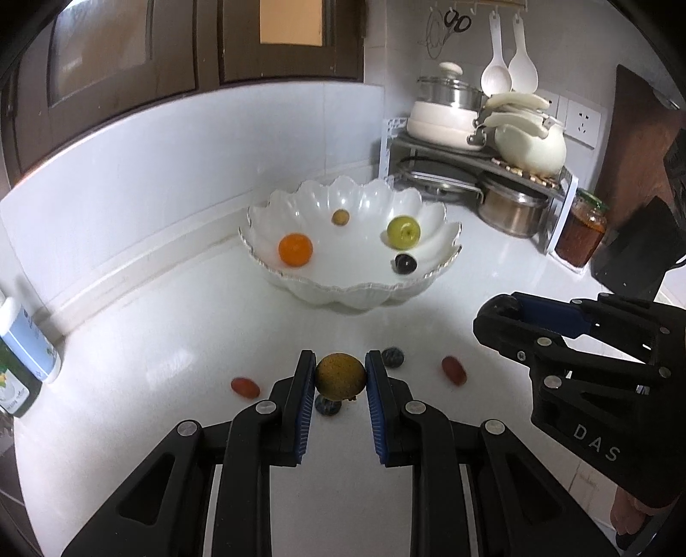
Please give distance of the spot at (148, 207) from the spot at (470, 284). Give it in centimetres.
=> Best guess: 47.4 cm.
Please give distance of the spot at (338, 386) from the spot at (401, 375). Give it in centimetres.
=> Best guess: 14.9 cm.
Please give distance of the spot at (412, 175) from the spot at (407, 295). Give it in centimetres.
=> Best guess: 30.3 cm.
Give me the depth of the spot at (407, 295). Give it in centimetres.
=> 26.7 cm from the camera.
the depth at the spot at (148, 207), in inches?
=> Maybe 11.7 in.
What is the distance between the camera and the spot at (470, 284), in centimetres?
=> 33.0 cm or so.
